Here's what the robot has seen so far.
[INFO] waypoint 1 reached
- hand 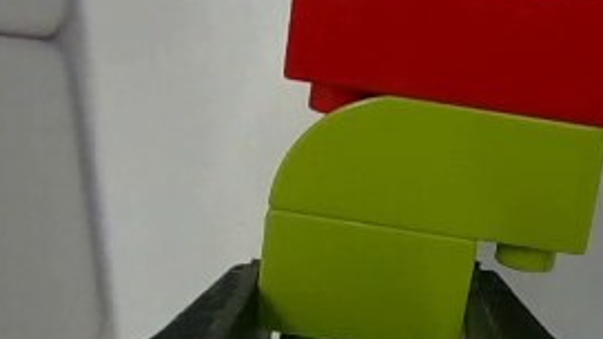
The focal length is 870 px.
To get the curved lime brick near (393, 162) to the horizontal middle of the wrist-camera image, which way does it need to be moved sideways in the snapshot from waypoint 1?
Left.
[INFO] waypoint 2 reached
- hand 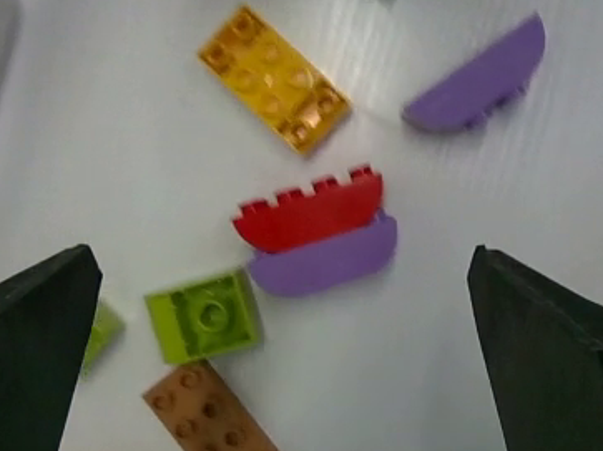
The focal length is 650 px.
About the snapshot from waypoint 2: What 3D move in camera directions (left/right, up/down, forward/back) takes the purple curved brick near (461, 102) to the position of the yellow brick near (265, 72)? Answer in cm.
Left: 7.8 centimetres, up: 1.5 centimetres and forward: 2.0 centimetres.
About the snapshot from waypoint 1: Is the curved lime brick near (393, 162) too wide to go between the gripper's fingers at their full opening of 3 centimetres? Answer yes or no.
No.
